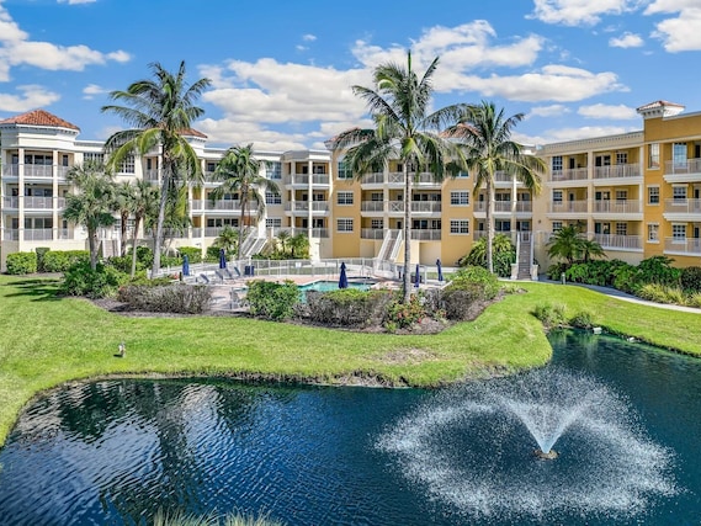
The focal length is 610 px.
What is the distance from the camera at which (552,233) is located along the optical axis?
47733 millimetres

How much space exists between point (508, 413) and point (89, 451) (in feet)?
38.7

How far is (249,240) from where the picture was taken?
175 ft

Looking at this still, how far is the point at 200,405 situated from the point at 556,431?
10.6 metres

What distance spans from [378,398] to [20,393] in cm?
1121

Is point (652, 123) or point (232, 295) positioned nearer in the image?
point (232, 295)

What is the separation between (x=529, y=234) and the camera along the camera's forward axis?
4821 centimetres

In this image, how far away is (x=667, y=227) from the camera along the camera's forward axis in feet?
131

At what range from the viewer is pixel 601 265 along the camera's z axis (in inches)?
1624

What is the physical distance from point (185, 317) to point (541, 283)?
22.9 meters

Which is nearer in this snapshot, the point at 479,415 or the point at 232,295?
the point at 479,415

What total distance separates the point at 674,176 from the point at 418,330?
893 inches

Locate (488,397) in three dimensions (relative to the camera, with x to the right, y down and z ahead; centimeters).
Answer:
(452, 440, 2013)

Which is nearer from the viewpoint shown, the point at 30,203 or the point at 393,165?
the point at 30,203

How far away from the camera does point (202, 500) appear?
13.3 m

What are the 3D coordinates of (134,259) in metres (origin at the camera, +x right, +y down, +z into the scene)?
(-13.92, -0.24, 39.73)

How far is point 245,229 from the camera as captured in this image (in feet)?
178

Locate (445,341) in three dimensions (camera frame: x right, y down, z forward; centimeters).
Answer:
(385, 320, 2489)

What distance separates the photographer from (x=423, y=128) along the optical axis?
28.7 m

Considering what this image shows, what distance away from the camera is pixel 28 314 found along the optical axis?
96.0 feet

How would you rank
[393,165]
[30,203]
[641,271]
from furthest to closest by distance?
[393,165] > [30,203] > [641,271]

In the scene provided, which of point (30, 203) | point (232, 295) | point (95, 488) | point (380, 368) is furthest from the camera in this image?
point (30, 203)

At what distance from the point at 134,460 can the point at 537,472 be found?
9.81m
